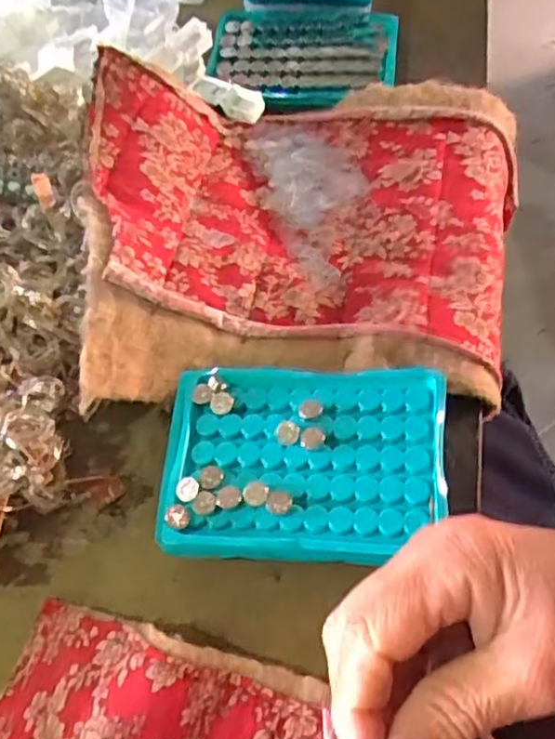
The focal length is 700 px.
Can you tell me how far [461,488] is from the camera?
35.0 cm

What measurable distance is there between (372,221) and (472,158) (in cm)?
8.1

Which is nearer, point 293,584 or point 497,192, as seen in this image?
point 293,584

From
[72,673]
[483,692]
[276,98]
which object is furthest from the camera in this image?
[276,98]

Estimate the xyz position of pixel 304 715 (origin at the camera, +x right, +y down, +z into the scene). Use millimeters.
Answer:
(12, 150, 290)

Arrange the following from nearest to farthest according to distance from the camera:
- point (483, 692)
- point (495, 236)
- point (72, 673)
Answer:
point (483, 692), point (72, 673), point (495, 236)

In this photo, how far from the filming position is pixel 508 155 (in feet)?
1.54

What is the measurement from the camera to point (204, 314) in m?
0.38

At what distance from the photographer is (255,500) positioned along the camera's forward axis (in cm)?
32.3

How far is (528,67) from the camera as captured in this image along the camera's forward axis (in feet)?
5.10

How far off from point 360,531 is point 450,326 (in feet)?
0.41

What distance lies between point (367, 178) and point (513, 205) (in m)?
0.12

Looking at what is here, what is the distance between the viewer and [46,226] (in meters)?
0.42

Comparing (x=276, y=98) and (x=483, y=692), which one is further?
(x=276, y=98)

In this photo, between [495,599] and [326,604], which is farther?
[326,604]

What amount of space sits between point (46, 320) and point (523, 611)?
27.6 centimetres

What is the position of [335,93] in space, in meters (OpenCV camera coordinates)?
(0.039, -0.184, 0.481)

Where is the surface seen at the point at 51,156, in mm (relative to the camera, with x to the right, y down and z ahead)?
(-136, -127, 437)

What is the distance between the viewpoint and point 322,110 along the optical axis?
474 mm

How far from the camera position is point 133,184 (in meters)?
0.42

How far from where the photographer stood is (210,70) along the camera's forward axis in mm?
516

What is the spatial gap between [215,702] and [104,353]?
17.6cm

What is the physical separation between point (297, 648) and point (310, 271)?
0.693 feet
